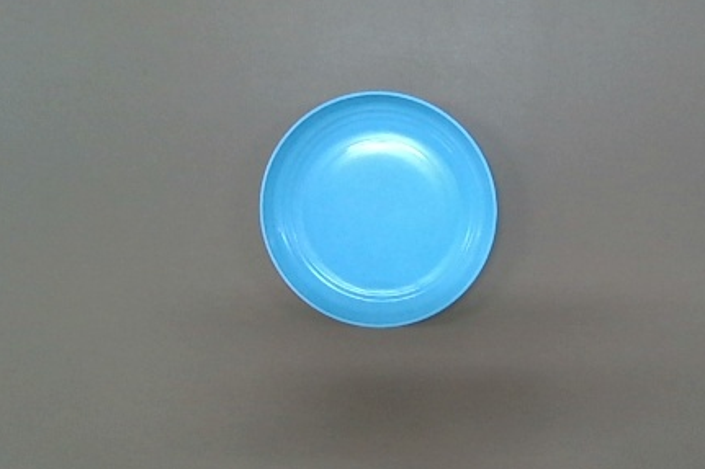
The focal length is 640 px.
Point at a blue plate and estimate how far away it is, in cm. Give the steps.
Position in the image: (380, 201)
Opposite edges: (260, 209), (496, 209)
Apparent size = 496 - 260 = 236 px
True size: about 19.7 cm
Depth = focal length * true size / apparent size = 640 * 19.7 / 236 = 53.4 cm
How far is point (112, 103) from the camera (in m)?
0.541
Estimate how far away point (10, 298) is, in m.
0.567
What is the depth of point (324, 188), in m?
0.543
